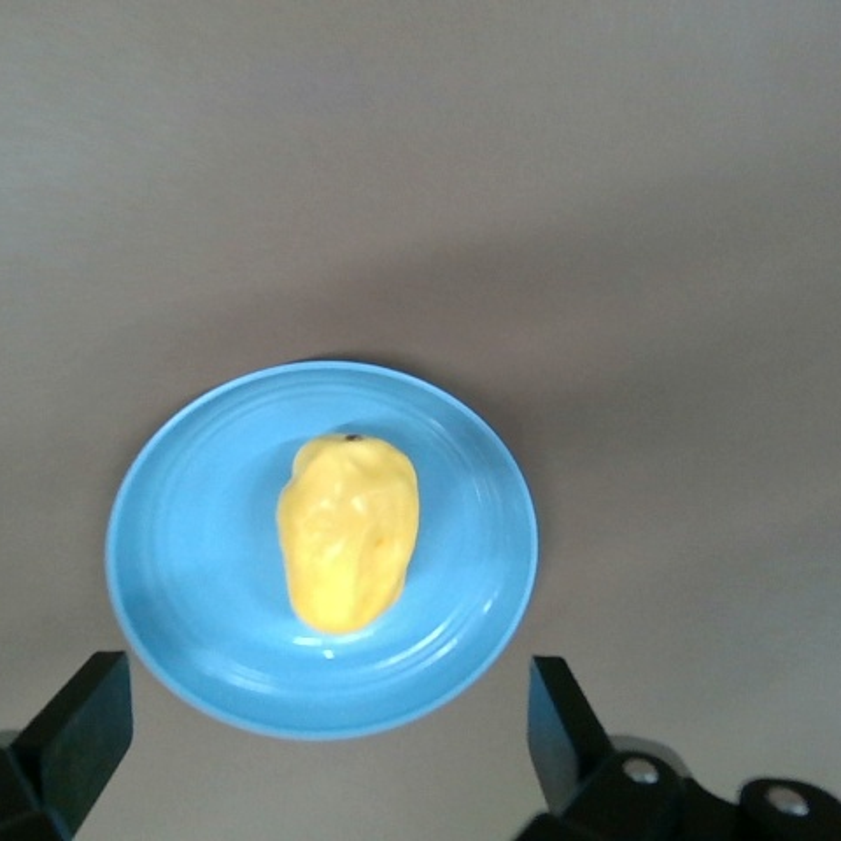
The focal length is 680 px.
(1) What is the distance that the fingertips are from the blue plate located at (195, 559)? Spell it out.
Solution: One hundred seventy-five millimetres.
